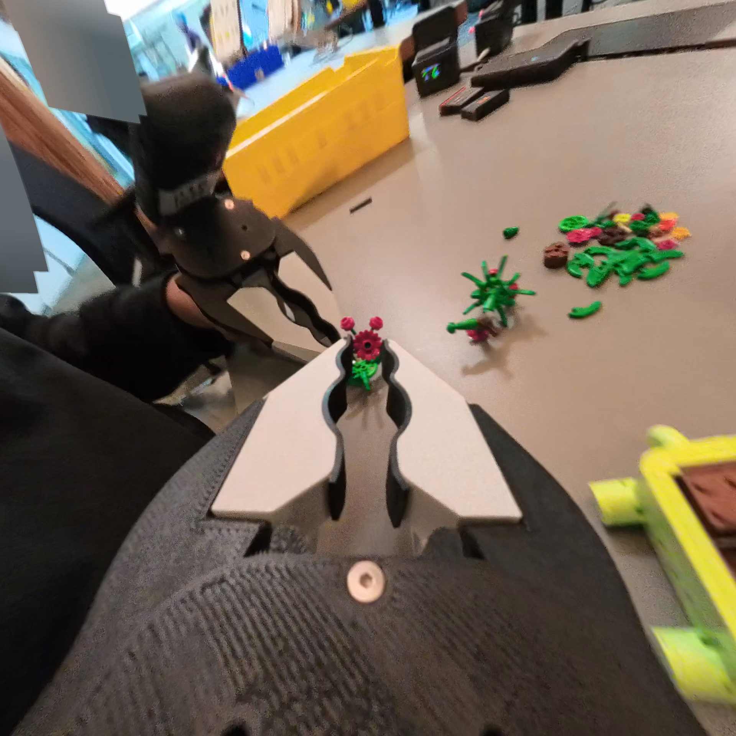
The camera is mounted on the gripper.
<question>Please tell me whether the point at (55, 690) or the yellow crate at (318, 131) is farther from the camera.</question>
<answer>The yellow crate at (318, 131) is deeper.</answer>
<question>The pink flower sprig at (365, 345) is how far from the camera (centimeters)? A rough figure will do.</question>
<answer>It's 15 cm away.</answer>
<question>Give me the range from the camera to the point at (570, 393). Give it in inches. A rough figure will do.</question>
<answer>I'd say 7 in.</answer>
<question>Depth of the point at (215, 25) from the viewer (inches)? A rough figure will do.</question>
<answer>71 in from the camera.</answer>
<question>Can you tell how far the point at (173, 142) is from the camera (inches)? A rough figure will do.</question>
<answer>Maybe 5 in.</answer>
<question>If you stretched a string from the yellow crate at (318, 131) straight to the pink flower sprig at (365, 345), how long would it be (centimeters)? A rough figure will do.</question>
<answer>42 cm</answer>
